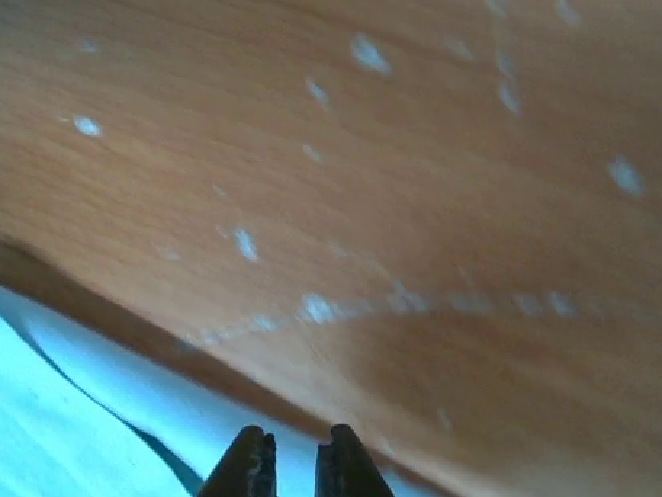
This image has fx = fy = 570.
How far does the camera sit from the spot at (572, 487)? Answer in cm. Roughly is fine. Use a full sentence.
Seen from the camera, the spot at (572, 487) lies at a depth of 11 cm.
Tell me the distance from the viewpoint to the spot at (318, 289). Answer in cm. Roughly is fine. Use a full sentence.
From where the picture was taken, the spot at (318, 289) is about 12 cm away.
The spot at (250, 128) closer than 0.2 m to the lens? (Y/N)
Y
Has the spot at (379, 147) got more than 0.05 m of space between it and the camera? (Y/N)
Y
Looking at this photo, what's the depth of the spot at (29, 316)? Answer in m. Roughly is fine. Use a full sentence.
The spot at (29, 316) has a depth from the camera of 0.13 m.
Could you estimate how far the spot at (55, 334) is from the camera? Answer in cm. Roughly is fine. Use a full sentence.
Along the camera's viewing axis, the spot at (55, 334) is 13 cm out.
